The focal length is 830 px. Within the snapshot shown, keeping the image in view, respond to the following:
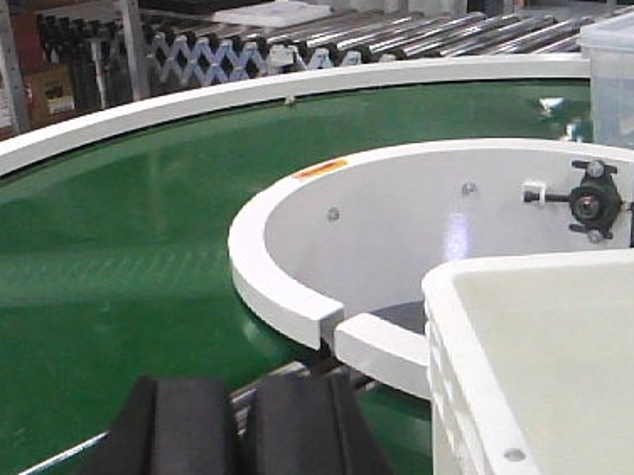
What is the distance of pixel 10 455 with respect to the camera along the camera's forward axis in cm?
66.1

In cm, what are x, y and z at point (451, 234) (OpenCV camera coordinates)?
(19.0, -0.3, 121.5)

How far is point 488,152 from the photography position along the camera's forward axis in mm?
1184

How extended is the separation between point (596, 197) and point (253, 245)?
476 millimetres

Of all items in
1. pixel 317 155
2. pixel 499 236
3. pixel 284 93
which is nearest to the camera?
pixel 499 236

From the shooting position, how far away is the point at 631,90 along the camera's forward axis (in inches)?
45.99

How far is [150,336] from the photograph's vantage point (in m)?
0.822

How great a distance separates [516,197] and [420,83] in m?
0.586

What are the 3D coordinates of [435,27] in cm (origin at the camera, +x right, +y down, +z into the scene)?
(35.2, -62.8, 253.0)

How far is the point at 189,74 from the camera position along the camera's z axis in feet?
9.322

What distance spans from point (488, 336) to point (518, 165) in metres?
0.796

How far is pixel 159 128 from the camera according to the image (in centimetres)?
152.3

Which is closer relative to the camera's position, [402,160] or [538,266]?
[538,266]

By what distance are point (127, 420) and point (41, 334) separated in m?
0.777

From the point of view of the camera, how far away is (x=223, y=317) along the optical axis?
85.2 cm

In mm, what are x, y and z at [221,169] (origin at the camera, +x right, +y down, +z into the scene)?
(-149, -106, 1289)

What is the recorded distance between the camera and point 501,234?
3.952 feet

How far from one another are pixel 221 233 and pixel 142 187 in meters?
0.237

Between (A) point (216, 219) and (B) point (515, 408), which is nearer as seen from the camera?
(B) point (515, 408)

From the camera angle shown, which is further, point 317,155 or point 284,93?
point 284,93

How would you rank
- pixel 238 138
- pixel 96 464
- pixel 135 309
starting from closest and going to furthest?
1. pixel 96 464
2. pixel 135 309
3. pixel 238 138

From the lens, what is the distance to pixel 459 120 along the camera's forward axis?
56.91 inches

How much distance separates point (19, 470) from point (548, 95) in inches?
47.97
